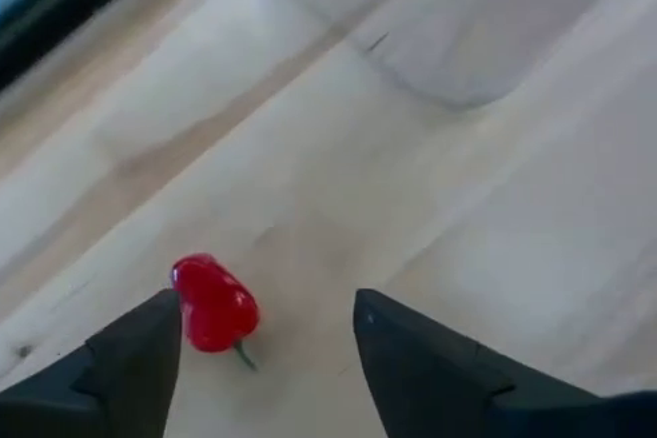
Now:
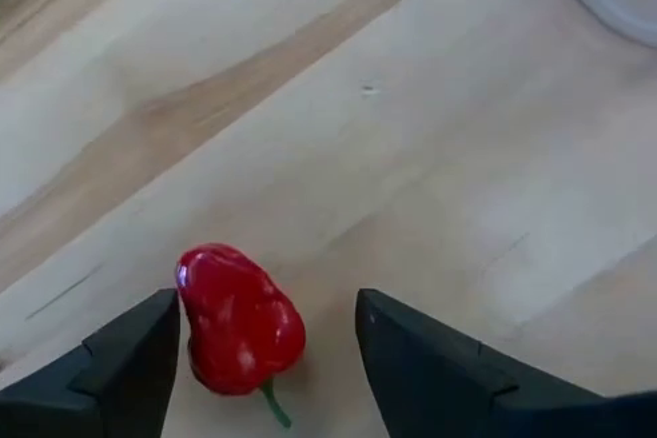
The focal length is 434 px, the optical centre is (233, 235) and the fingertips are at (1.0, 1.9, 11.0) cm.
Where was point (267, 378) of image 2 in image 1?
[237, 339]
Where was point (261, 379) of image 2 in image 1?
[233, 340]
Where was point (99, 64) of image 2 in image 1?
[94, 135]
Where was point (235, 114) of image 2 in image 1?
[185, 164]
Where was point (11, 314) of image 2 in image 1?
[37, 310]
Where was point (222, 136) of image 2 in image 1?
[177, 179]
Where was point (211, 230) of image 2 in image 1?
[173, 241]
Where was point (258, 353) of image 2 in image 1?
[229, 323]
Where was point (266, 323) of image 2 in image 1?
[233, 304]
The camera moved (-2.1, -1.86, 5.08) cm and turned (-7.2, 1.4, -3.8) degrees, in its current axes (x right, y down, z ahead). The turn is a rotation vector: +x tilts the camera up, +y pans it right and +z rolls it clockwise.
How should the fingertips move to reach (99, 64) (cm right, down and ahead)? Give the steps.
In image 1: (94, 135)
Lens distortion: small, but the point shifts too little to triangulate reliably
Depth ≈ 12.4 cm
Right of the camera = (x - centre x) × depth / focal length = (99 - 233) × 12.4 / 434 = -3.8 cm
Down from the camera = (y - centre y) × depth / focal length = (64 - 235) × 12.4 / 434 = -4.9 cm
From the fingertips = (right, down, depth) - fingertips = (-3.8, -4.9, 12.4) - (1.0, 1.9, 11.0) = (-4.8, -6.8, 1.4) cm
Between the fingers? no
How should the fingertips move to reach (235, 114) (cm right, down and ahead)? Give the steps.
In image 1: (185, 164)
Lens distortion: small
Corrected for the turn = (185, 164) rotated by (7.2, -1.4, 3.8) degrees = (179, 103)
Shift in x = 179 - 235 = -56 px
Pixels from centre = 179 - 233 = -54 px
Depth = (focal length × move right - pixels from centre × move ahead) / shift = (434 × (-2.1) - (-54) × 5.08) / (-56) = (-911.4 - (-274.32)) / (-56) = -637.08 / (-56) = 11.4 cm
Right of the camera = (x - centre x) × depth / focal length = (235 - 233) × 11.4 / 434 = 0.1 cm
Down from the camera = (y - centre y) × depth / focal length = (114 - 235) × 11.4 / 434 = -3.2 cm
From the fingertips = (right, down, depth) - fingertips = (0.1, -3.2, 11.4) - (1.0, 1.9, 11.0) = (-0.9, -5.1, 0.4) cm
Between the fingers? no
